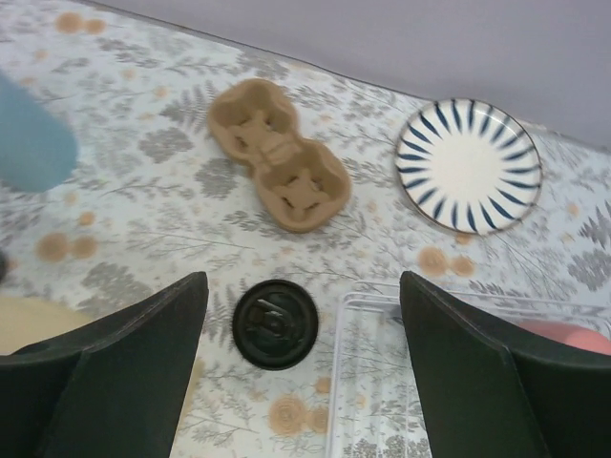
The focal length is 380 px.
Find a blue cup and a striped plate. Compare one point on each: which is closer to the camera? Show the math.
Blue cup: pixel (39, 148), depth ~ 44.8 cm
Striped plate: pixel (468, 161), depth ~ 52.6 cm
Depths: 44.8 < 52.6
Closer: blue cup
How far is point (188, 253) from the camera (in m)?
0.487
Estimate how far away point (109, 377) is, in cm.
7.7
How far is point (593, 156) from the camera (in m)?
0.546
